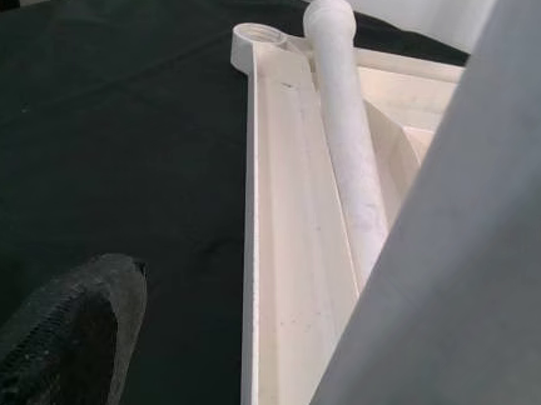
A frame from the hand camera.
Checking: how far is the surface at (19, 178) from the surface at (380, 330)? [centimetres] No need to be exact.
32 centimetres
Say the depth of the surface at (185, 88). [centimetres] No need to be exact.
46 centimetres
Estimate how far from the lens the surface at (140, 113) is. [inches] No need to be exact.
16 inches
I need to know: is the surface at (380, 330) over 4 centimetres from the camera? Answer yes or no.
Yes
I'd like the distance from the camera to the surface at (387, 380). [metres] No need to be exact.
0.07 metres
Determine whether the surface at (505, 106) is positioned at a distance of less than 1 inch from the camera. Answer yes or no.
No
